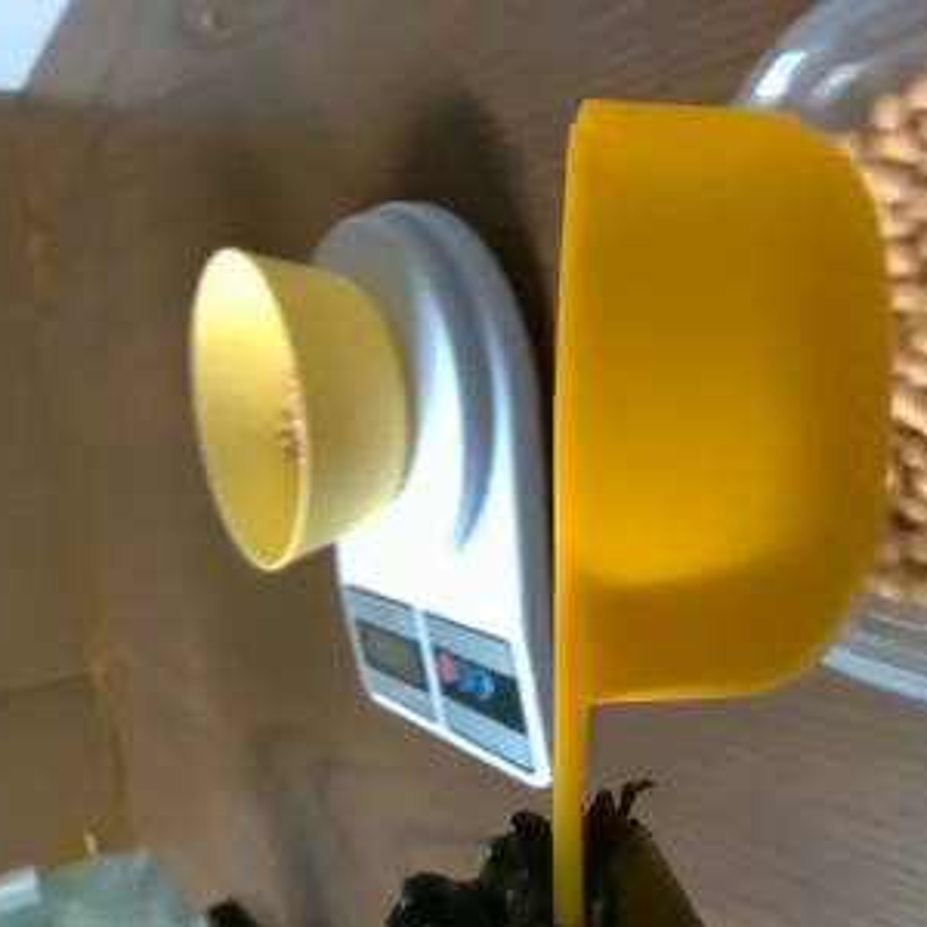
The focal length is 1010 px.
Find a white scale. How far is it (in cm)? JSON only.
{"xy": [446, 560], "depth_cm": 38.6}
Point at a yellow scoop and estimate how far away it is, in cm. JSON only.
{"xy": [721, 387], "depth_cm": 9.8}
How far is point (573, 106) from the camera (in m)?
0.32
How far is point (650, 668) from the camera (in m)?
0.10
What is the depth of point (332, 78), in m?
0.45
